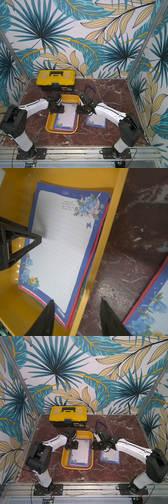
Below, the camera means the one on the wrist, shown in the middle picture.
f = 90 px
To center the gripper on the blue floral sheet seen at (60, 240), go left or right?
left

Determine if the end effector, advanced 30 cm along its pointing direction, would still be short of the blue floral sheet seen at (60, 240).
No

